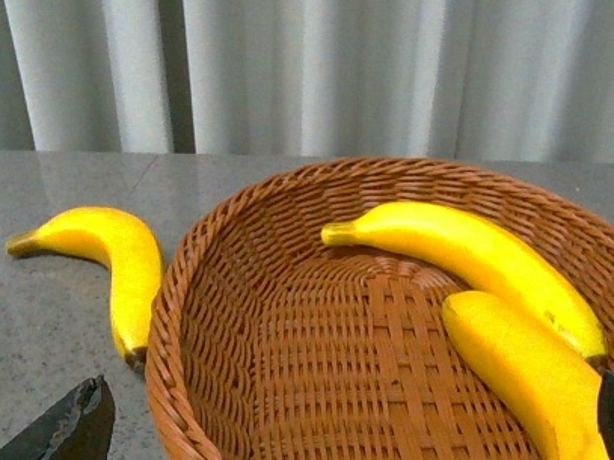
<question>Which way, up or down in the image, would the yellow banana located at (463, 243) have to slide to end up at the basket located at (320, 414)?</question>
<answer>down</answer>
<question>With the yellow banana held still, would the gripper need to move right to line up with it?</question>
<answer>yep</answer>
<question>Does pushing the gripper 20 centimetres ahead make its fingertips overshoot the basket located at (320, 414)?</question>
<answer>yep</answer>
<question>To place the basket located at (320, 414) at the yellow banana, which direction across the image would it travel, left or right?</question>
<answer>right</answer>
